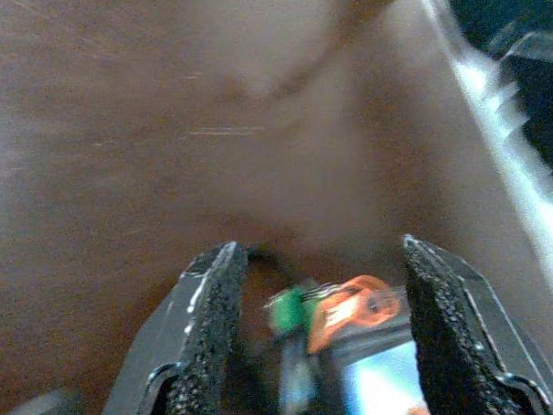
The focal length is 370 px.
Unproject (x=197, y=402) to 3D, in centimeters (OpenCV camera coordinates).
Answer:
(-1.4, 3.5, 6.6)

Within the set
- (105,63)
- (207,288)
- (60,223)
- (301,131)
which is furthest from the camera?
(301,131)

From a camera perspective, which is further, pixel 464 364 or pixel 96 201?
pixel 96 201

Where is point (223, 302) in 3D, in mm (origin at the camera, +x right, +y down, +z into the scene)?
(-13, 23, 88)

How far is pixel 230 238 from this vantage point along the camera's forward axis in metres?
0.129

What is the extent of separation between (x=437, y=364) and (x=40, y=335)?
0.310 feet

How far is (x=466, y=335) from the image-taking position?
69 mm

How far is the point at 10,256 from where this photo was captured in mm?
95

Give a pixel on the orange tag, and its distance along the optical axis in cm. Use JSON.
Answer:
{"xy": [350, 306], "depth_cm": 14.1}

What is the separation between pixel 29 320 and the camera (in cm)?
9.2

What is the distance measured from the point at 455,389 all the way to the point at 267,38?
0.564 ft

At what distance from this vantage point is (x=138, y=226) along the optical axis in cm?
11.4

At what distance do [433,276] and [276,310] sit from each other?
0.059 meters

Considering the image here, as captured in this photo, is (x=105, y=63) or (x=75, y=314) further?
(x=105, y=63)

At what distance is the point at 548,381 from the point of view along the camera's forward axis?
6.0cm

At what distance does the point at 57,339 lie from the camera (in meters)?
0.093

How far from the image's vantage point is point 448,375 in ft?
0.242
